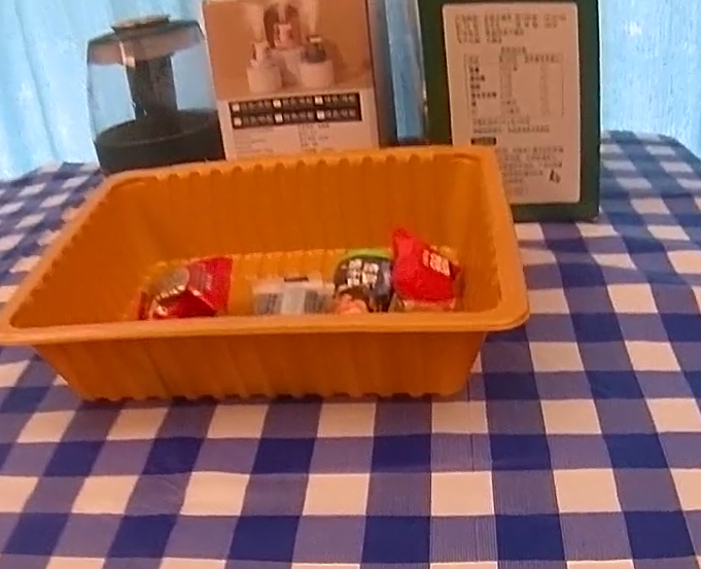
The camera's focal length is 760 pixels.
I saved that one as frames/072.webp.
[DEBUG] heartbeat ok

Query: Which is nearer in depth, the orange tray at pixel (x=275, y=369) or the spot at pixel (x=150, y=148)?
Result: The orange tray at pixel (x=275, y=369) sits closer.
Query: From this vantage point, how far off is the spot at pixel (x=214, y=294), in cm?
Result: Looks like 45 centimeters.
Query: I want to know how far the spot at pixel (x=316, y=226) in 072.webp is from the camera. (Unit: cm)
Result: Approximately 54 centimeters.
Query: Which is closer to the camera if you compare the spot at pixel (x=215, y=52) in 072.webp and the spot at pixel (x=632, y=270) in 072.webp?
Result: I'd say the spot at pixel (x=632, y=270) in 072.webp.
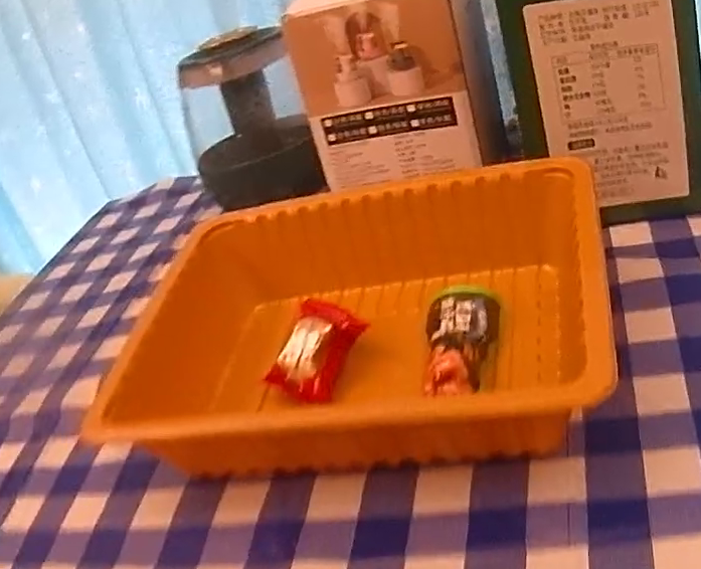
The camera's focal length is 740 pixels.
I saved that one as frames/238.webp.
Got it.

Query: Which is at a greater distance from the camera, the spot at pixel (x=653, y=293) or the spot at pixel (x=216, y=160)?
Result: Looks like the spot at pixel (x=216, y=160).
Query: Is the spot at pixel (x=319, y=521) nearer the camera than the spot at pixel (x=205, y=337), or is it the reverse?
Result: Going with the spot at pixel (x=319, y=521).
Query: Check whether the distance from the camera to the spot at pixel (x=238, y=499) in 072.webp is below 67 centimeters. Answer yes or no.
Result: Yes.
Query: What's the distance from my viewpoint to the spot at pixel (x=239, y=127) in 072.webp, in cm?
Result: 65 centimeters from the camera.
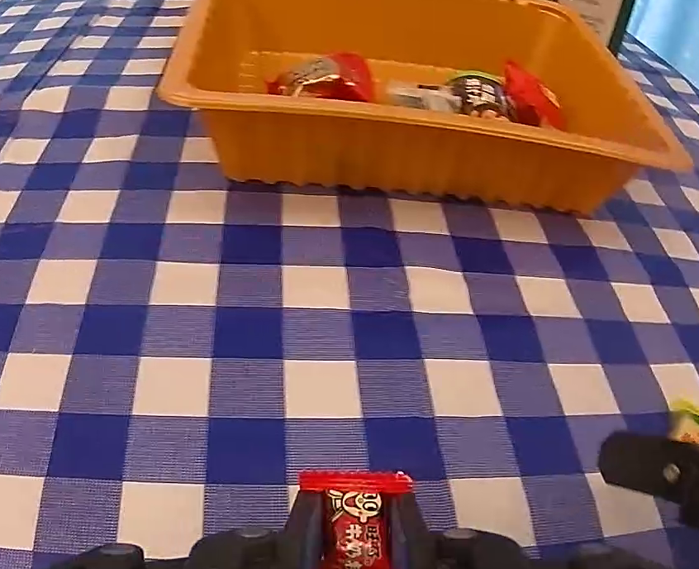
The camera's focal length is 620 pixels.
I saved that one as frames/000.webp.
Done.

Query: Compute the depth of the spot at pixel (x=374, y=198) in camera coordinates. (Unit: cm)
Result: Looks like 32 centimeters.
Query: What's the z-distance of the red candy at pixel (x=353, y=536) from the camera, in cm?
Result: Somewhere near 13 centimeters.
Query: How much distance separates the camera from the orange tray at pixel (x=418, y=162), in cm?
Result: It's 31 centimeters away.
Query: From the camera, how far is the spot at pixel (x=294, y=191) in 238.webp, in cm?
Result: About 70 centimeters from the camera.
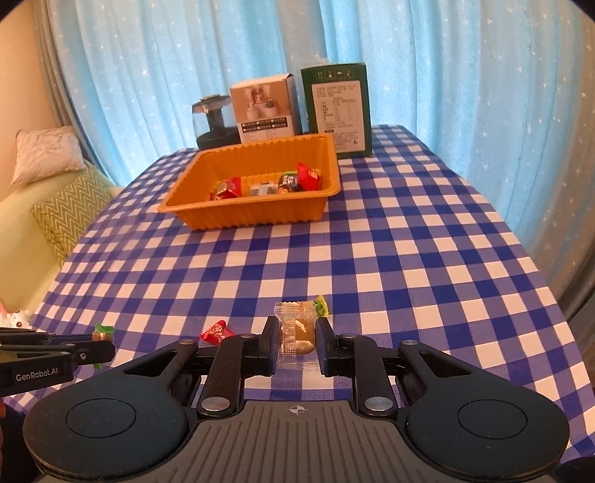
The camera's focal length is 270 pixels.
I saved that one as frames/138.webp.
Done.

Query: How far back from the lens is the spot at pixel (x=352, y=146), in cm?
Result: 54 centimeters from the camera.
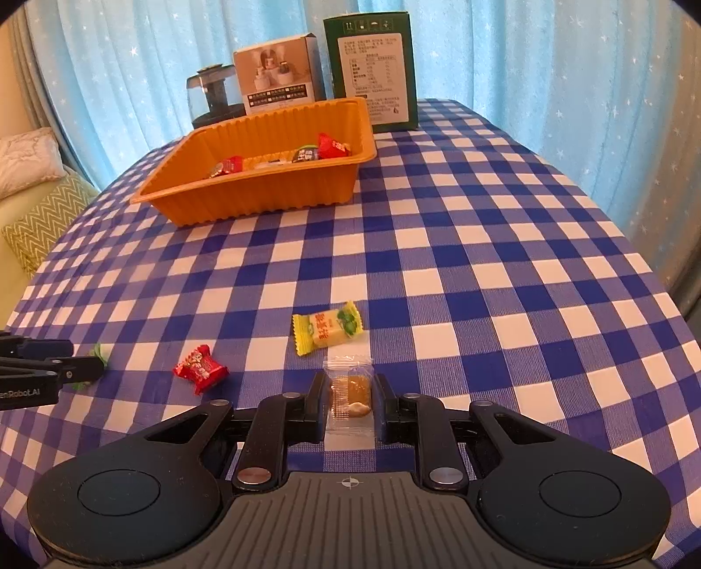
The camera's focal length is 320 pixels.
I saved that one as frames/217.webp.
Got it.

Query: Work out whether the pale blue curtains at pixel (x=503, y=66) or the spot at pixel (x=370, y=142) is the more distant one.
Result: The more distant is the pale blue curtains at pixel (x=503, y=66).
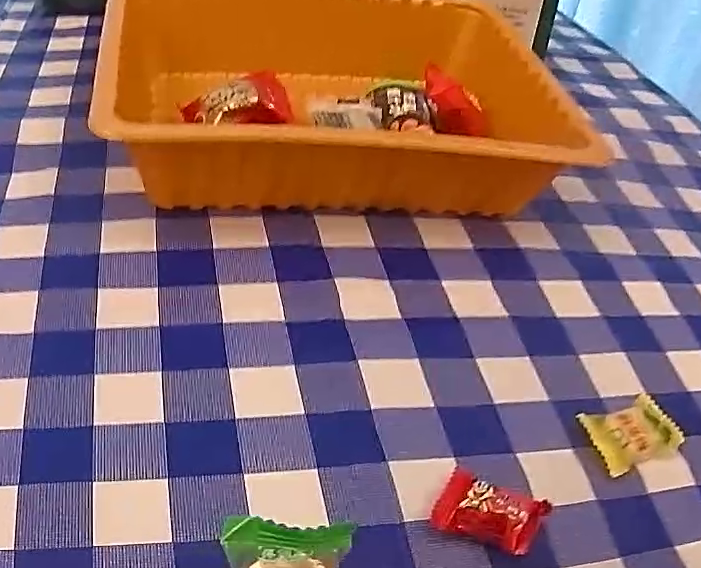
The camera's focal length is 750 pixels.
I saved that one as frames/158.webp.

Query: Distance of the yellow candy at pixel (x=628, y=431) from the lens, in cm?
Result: The yellow candy at pixel (x=628, y=431) sits about 31 centimeters away.
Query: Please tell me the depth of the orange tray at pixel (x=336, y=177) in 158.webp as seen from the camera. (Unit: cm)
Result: The depth is 39 centimeters.
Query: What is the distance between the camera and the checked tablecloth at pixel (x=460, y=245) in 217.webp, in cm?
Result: It's roughly 27 centimeters from the lens.
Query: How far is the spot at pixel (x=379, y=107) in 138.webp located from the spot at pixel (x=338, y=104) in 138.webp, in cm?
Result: About 33 centimeters, straight-line.
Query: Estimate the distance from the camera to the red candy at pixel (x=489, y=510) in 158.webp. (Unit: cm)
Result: Close to 25 centimeters.
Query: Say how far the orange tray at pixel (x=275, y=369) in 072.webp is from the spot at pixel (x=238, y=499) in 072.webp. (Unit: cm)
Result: 7 centimeters
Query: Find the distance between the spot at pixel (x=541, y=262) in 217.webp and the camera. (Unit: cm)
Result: Maybe 24 centimeters.
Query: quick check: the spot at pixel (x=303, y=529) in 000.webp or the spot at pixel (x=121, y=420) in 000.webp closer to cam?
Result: Going with the spot at pixel (x=303, y=529) in 000.webp.
